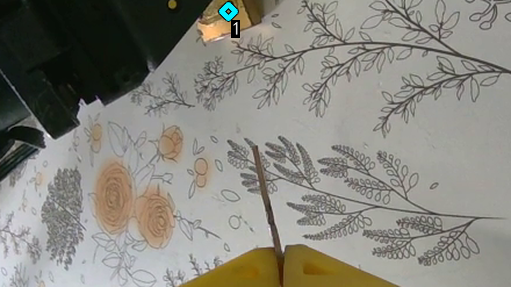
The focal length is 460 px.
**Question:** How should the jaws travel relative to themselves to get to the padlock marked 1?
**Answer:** 0.8 inches to the left, then 0.9 inches up, then 4.9 inches forward

